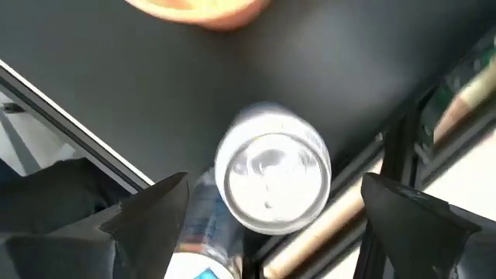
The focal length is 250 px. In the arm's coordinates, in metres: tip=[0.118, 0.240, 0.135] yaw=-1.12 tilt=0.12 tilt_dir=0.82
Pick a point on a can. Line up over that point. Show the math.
Can: pixel (273, 180)
Where the gripper would land: (273, 168)
Offset right in the picture ~ -0.001 m
Offset up in the picture ~ -0.006 m
Picture right, in the arm's axes = (cos(yaw), sin(yaw)) = (cos(-1.12), sin(-1.12)) = (0.436, -0.900)
Picture up, in the arm's axes = (-sin(yaw), cos(yaw)) = (0.900, 0.436)
Move = offset right * picture right + offset up * picture up = -0.001 * (0.436, -0.900) + (-0.006) * (0.900, 0.436) = (-0.006, -0.002) m
New position = tip + move = (0.118, 0.240) + (-0.006, -0.002) = (0.112, 0.238) m
Length of the move = sqrt((-0.006)**2 + (-0.002)**2) = 0.006 m
Lined up already (within 0.02 m)? 0.006 < 0.02, so yes
